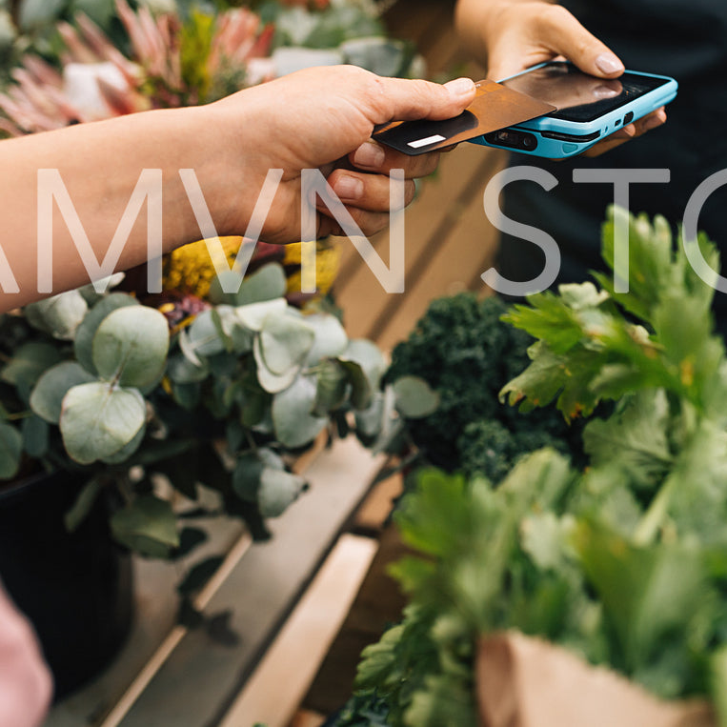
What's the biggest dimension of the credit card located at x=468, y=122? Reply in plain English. Along its longest axis, the credit card located at x=468, y=122 measures 9.8 cm.
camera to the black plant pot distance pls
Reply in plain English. Judging by eye, the black plant pot is 76.7 cm from the camera.
